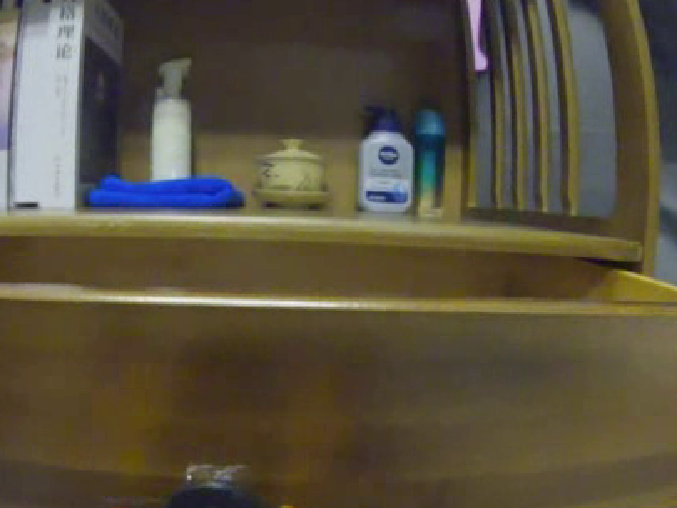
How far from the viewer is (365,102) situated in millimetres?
627

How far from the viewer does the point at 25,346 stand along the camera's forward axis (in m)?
0.117

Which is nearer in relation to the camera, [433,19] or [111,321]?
[111,321]

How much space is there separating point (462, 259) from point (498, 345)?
217 mm

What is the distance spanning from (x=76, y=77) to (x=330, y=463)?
0.447 meters

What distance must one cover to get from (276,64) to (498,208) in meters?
0.315

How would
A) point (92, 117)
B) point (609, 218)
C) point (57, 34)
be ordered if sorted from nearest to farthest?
point (609, 218), point (57, 34), point (92, 117)

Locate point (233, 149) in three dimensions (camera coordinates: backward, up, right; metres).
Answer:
(-0.612, 0.142, -0.118)

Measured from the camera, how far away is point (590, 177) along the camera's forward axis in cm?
90.0

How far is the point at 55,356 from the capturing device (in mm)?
119

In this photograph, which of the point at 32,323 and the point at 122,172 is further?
the point at 122,172

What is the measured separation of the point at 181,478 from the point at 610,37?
1.325 ft

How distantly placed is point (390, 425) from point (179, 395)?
56 mm

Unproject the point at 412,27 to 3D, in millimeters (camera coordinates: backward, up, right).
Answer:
(-620, 326, 108)

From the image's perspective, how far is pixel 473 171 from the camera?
621 millimetres

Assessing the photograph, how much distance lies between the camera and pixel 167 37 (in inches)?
22.79

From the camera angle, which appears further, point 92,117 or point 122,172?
point 122,172

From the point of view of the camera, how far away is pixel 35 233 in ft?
0.871

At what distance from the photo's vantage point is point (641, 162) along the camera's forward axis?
31.4 centimetres

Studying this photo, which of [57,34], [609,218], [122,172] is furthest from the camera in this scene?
[122,172]

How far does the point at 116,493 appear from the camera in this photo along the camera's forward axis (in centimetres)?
12.4

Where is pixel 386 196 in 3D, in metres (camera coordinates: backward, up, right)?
(-0.610, 0.075, 0.057)

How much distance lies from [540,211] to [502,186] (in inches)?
3.88
